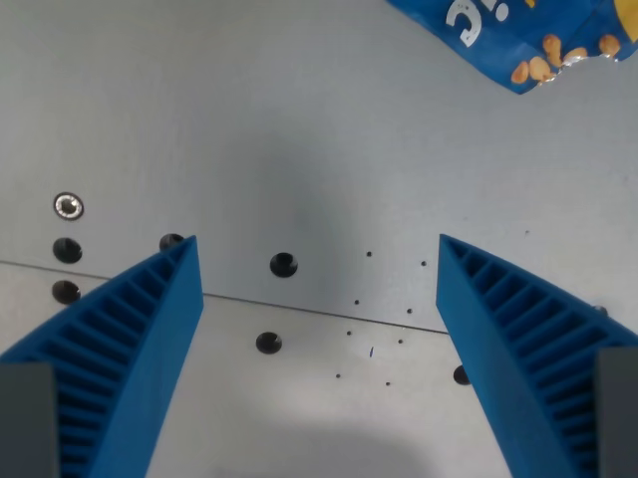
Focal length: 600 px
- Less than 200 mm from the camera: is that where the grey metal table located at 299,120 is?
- no
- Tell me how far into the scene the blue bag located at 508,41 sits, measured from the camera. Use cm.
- Around 30.5 cm.
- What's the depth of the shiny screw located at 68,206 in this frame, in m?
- About 0.370 m.
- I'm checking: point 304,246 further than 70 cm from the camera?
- no
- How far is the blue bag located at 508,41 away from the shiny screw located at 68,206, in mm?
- I get 269 mm.
